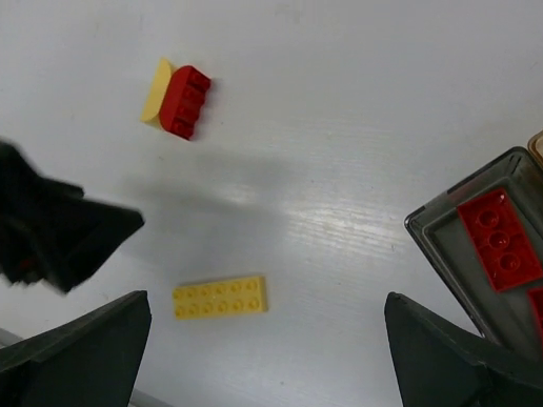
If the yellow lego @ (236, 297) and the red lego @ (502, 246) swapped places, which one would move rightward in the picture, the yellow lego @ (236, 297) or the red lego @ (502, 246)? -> the yellow lego
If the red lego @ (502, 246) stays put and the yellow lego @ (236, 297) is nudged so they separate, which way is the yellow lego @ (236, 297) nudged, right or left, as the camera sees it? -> left
